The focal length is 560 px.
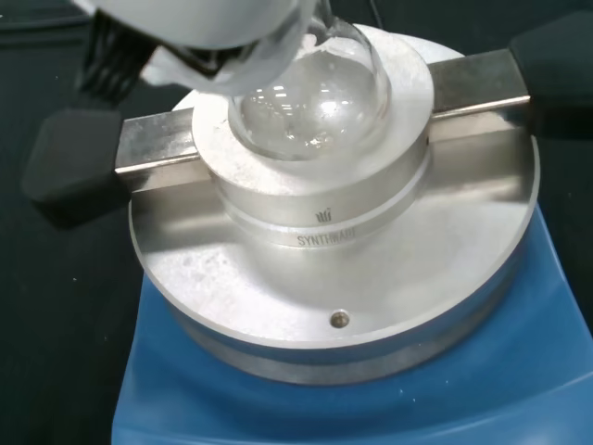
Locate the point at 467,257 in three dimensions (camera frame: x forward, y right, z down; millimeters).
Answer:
(171, 50, 10)

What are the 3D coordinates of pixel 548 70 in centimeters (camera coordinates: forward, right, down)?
(17.3, 7.6, -4.6)

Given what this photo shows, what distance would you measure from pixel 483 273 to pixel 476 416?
0.043m

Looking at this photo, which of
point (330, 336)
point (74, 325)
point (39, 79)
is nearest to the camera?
point (330, 336)

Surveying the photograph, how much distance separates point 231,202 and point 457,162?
76 millimetres

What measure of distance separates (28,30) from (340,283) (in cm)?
40.6

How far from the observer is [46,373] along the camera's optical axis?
0.276 metres

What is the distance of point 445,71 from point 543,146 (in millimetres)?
148

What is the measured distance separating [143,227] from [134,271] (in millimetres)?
111

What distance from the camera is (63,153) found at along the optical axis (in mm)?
194

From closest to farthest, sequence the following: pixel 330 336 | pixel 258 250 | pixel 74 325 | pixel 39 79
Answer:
pixel 330 336 → pixel 258 250 → pixel 74 325 → pixel 39 79

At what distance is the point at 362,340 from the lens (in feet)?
0.525

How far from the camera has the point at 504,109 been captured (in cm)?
17.5

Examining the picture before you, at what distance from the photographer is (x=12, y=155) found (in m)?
0.374

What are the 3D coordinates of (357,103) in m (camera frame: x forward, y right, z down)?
(0.165, 0.017, -0.035)

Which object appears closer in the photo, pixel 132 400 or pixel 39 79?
pixel 132 400

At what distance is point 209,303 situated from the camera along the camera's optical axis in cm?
17.7

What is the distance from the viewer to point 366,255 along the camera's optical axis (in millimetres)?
176

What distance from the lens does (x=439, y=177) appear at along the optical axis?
0.615 feet

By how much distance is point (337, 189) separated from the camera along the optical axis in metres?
0.163

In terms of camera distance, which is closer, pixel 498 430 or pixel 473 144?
pixel 498 430

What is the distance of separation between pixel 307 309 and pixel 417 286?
0.109 ft

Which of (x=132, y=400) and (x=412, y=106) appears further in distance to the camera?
(x=132, y=400)
